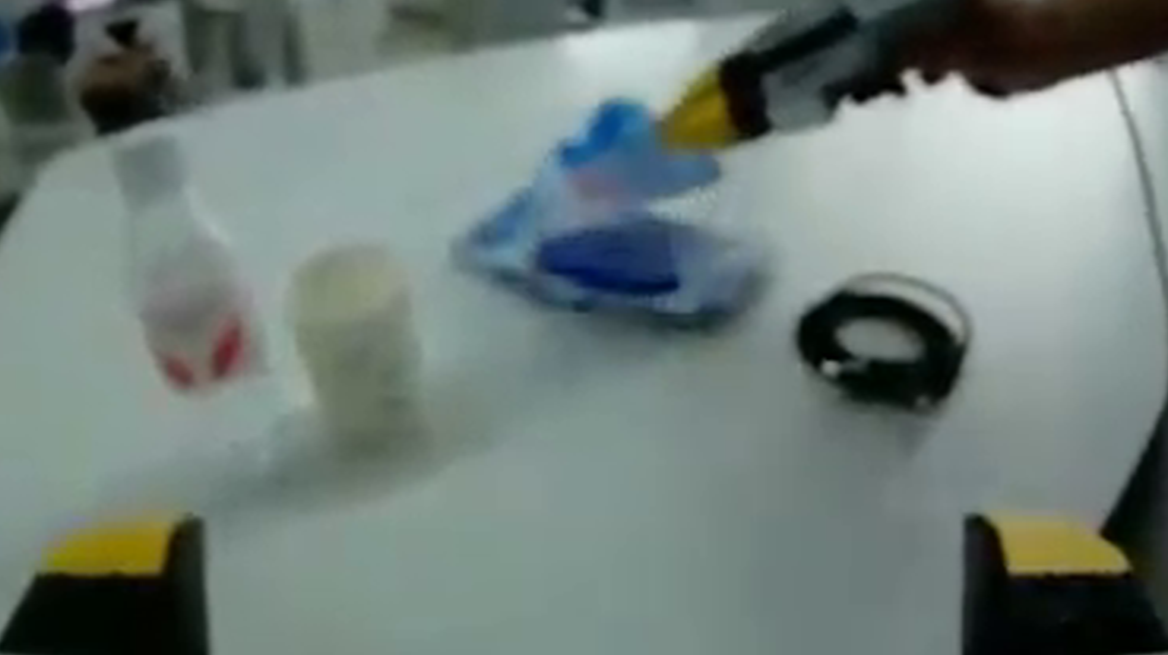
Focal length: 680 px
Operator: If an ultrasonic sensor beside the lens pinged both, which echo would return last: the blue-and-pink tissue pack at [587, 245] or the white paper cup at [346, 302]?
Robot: the blue-and-pink tissue pack
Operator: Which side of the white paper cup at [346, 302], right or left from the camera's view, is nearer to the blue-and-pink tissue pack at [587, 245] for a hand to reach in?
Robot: right
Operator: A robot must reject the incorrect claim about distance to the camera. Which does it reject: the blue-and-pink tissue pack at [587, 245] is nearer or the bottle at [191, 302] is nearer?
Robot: the blue-and-pink tissue pack is nearer
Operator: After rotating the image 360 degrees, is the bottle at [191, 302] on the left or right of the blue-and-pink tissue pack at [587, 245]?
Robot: left
